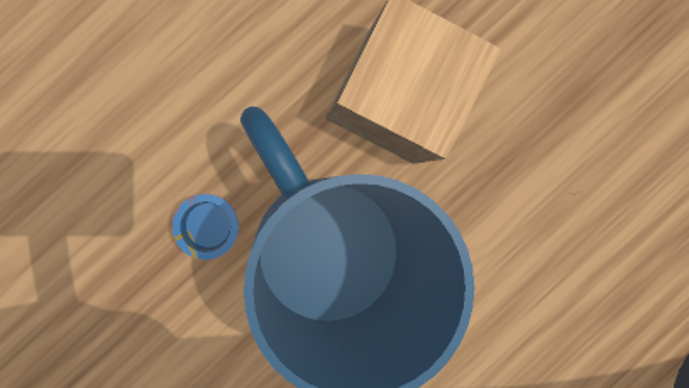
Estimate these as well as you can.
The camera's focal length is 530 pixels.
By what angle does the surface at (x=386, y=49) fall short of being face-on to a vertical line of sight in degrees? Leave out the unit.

0

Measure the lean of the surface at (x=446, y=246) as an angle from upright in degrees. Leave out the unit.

0

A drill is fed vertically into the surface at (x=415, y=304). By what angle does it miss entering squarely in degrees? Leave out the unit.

90

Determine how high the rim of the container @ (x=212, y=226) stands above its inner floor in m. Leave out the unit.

0.011

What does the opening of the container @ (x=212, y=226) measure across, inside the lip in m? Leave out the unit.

0.024

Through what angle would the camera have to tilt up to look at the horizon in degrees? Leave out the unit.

82

